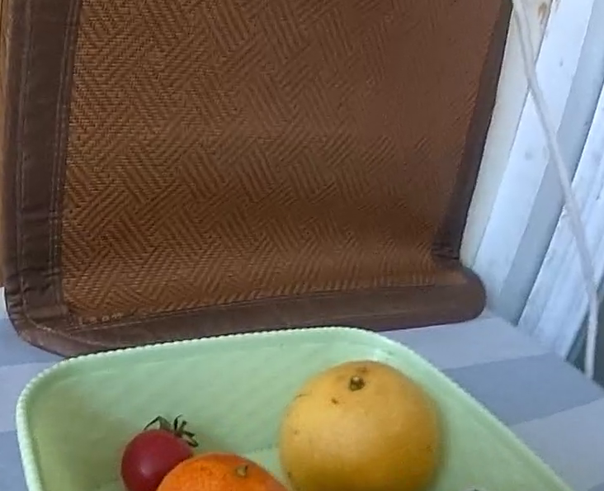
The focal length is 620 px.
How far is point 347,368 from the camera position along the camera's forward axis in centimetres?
22.7

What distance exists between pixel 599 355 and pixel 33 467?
1.645 ft

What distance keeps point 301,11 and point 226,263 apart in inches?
6.92

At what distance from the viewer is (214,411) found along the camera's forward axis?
0.800ft

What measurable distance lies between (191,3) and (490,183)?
0.340 meters

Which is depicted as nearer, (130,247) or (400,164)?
(130,247)

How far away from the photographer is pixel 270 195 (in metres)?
0.419

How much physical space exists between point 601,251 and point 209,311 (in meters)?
0.338

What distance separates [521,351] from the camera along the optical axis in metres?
0.427

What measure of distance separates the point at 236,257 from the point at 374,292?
104 millimetres

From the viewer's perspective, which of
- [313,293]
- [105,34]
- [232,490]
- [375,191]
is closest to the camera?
[232,490]

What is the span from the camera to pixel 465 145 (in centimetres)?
50.4

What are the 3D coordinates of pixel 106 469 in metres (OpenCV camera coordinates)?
(-0.076, 0.085, 0.218)

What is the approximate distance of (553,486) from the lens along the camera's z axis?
0.653 feet

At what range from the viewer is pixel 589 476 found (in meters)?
0.294

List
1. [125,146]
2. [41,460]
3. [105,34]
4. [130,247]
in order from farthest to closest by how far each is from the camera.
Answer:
1. [130,247]
2. [125,146]
3. [105,34]
4. [41,460]

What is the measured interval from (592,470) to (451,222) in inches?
10.91

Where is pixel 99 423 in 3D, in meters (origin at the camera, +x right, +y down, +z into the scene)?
(-0.076, 0.066, 0.215)

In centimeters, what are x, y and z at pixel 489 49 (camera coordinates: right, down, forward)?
(15.5, -16.6, 47.5)

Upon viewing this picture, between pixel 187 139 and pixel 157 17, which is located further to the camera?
pixel 187 139

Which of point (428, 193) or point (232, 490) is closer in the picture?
point (232, 490)

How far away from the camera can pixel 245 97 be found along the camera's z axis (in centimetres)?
37.5

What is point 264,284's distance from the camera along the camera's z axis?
1.386 feet
